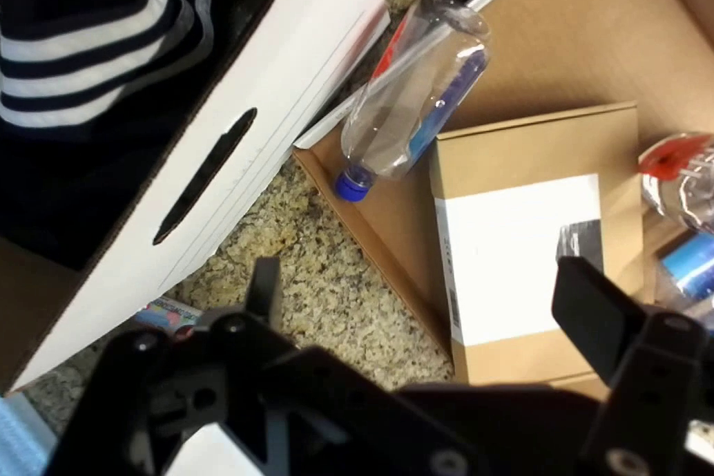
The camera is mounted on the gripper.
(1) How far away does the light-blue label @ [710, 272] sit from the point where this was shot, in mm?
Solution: 386 mm
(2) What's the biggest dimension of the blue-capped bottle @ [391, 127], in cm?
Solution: 18.3 cm
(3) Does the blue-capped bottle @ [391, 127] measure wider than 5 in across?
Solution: no
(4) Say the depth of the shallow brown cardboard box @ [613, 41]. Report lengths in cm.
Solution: 41.3 cm
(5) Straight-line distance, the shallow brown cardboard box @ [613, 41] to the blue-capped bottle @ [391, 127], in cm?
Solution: 20.0 cm
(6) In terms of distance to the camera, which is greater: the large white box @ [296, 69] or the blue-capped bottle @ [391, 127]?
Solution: the blue-capped bottle
